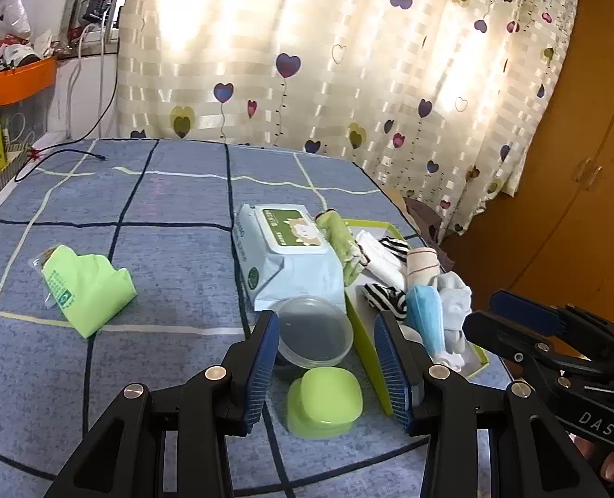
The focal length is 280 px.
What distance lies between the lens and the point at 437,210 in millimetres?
1030

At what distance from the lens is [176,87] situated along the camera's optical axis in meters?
0.508

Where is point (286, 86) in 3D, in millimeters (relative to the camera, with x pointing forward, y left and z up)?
(638, 57, 413)

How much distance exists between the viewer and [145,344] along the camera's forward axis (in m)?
0.228

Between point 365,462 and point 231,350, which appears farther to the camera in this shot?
point 365,462

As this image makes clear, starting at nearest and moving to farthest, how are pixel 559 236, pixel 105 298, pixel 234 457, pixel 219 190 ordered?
pixel 234 457, pixel 105 298, pixel 219 190, pixel 559 236

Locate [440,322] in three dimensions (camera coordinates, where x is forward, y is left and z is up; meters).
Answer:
(0.296, -0.154, -0.086)

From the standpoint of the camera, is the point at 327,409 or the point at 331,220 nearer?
the point at 327,409

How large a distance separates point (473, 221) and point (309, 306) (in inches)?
41.54

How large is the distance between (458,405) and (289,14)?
0.745m

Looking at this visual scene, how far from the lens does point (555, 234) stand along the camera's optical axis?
70.7cm

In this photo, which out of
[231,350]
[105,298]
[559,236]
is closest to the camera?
[231,350]

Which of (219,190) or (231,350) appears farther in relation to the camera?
(219,190)

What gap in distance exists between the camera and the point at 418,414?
6.4 centimetres

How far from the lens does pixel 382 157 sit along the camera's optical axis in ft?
2.785

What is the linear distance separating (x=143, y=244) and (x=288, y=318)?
0.217 meters

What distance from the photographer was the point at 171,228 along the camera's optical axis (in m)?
0.351

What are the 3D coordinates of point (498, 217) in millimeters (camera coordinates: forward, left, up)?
(928, -748, 124)

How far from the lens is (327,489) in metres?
0.171

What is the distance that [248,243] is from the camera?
32.2 cm

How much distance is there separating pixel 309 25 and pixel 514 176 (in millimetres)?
885

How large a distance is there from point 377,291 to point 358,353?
3.04 inches

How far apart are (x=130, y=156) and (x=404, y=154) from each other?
80.9 centimetres
